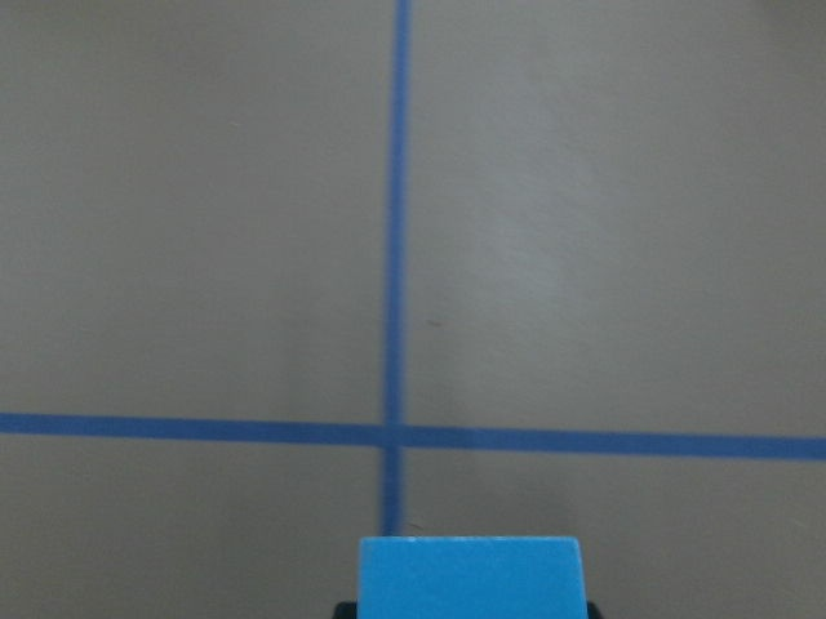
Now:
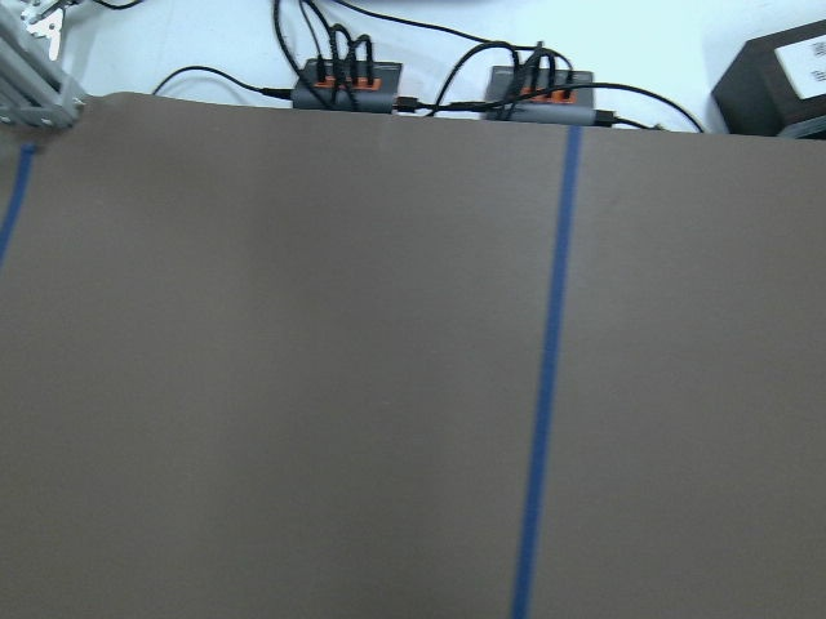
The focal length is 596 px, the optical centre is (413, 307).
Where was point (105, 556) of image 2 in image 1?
out of view
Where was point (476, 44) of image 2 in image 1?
out of view
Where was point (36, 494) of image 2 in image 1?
out of view
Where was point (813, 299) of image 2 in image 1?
out of view
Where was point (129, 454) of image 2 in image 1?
out of view
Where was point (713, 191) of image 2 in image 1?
out of view
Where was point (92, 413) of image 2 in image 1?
out of view
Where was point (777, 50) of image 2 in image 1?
out of view
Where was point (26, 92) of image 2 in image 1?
out of view
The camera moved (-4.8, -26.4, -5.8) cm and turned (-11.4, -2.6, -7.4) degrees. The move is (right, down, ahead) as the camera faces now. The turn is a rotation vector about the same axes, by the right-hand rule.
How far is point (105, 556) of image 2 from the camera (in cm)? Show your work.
Match in image 1: out of view, so can't triangulate
Depth by eye ≈ 37.3 cm
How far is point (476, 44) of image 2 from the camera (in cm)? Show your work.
Match in image 1: out of view, so can't triangulate
Depth by eye ≈ 54.8 cm
